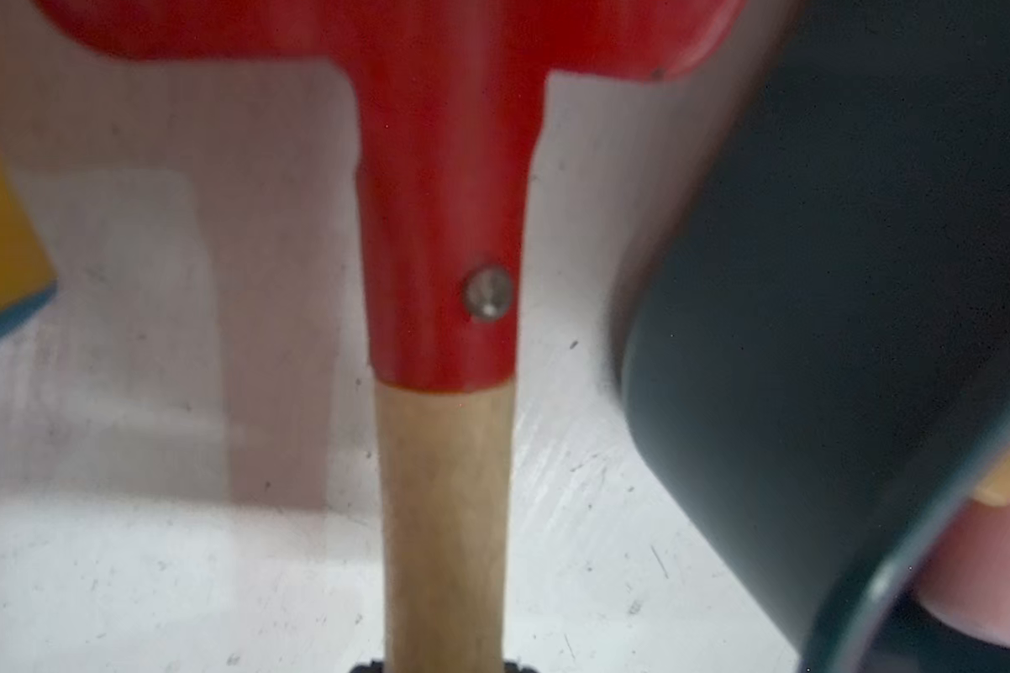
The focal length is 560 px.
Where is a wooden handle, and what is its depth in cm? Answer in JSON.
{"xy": [444, 434], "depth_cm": 6.4}
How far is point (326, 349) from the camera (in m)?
0.099
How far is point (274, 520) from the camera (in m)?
0.113
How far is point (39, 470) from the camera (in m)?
0.091
